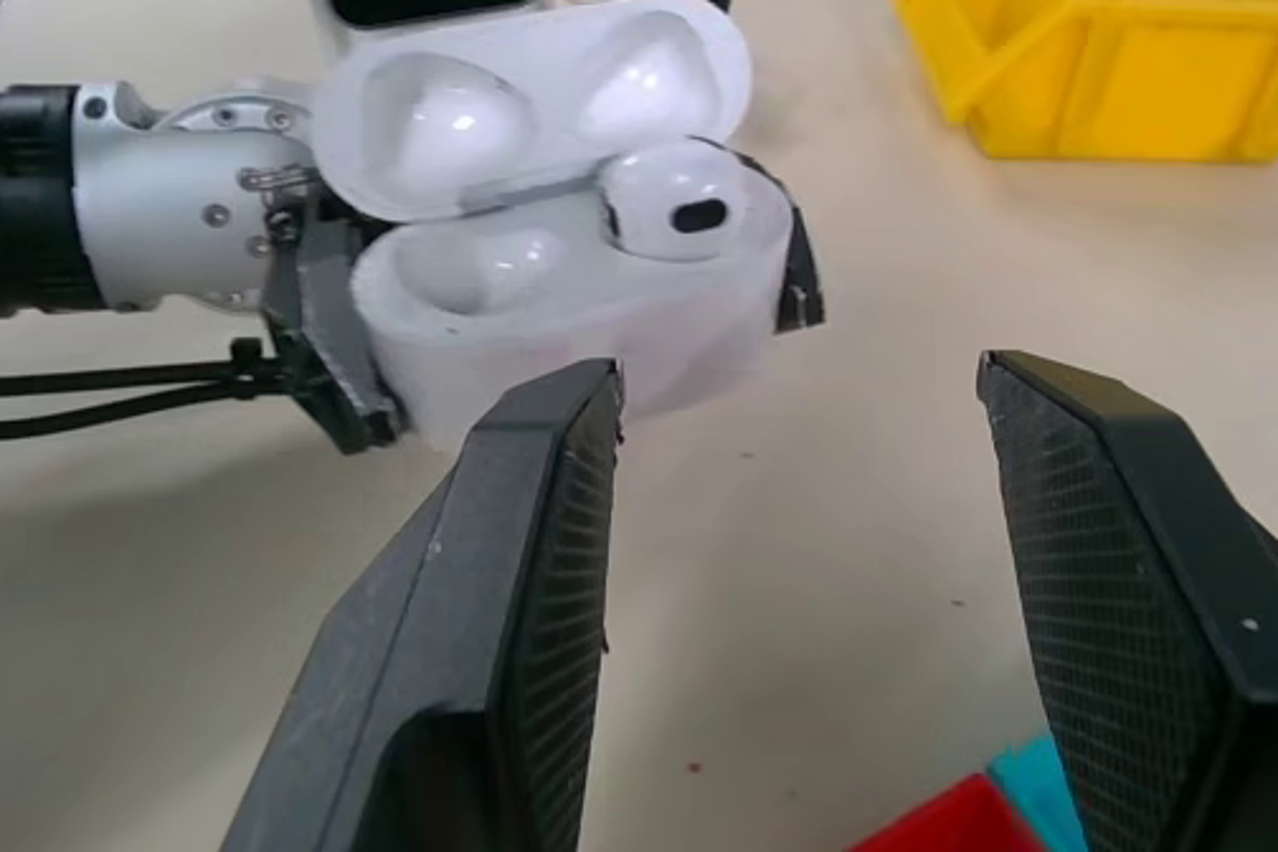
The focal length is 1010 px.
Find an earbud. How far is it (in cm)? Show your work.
Pixel: (675, 196)
Edges: (604, 200), (744, 200)
Size in the image = 744 - 604 = 140 px
Physical size ≈ 2.0 cm
Depth = focal length · physical size / size in the image = 1010 · 2.0 / 140 = 14.4 cm
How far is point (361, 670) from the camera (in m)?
0.061
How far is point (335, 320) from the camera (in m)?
0.162
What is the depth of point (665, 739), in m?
0.235
